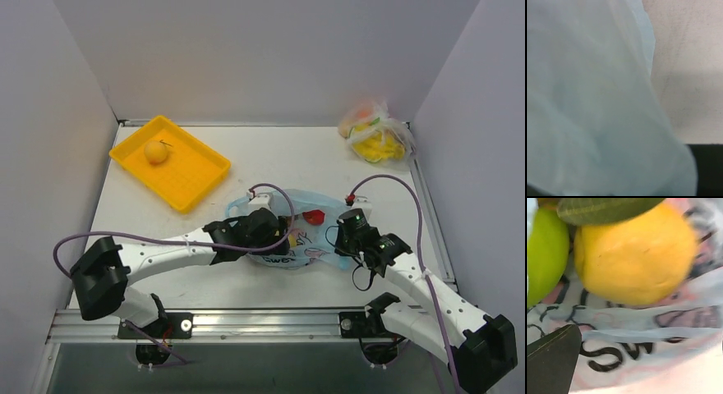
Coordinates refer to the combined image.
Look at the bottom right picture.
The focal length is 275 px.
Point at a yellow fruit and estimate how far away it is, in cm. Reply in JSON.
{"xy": [636, 256], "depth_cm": 16.0}
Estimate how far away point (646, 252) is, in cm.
16.0
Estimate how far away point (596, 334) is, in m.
0.181
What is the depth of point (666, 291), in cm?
18.2
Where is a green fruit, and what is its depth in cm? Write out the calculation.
Pixel: (546, 253)
Edges: (547, 209), (547, 294)
Size in the image = 294 - 209 = 85 px
Physical size ~ 4.8 cm
Depth = focal length * physical size / size in the image = 275 * 4.8 / 85 = 15.5 cm
